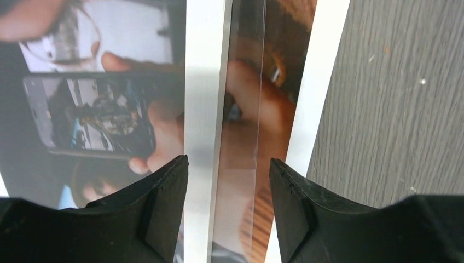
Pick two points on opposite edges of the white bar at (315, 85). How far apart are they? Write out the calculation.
True span ~ 1.6 cm
Endpoints: (301, 82), (327, 88)
Span in the image = sqrt((327 - 301)**2 + (88 - 82)**2) = 27 px
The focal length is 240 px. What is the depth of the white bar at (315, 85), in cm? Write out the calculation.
Depth = focal length * true span / span in the image = 240 * 1.6 / 27 = 14.2 cm
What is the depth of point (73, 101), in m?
0.179
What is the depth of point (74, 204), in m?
0.228
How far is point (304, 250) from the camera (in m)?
0.076
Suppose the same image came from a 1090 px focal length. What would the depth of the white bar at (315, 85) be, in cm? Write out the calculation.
Depth = focal length * true span / span in the image = 1090 * 1.6 / 27 = 64.6 cm
